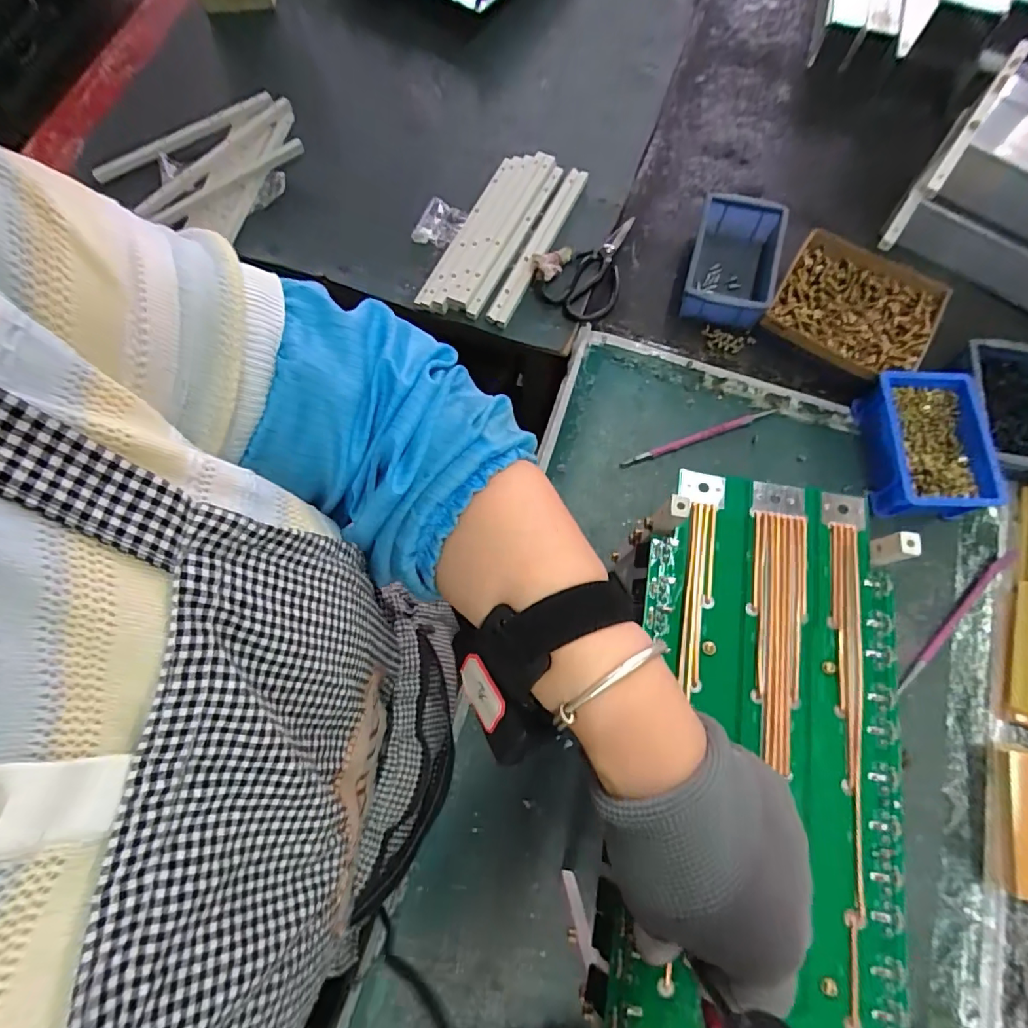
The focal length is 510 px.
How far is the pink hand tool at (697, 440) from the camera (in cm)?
56.1
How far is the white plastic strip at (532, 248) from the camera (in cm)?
62.1
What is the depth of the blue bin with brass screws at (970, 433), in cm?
53.1
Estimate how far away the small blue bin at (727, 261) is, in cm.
59.6
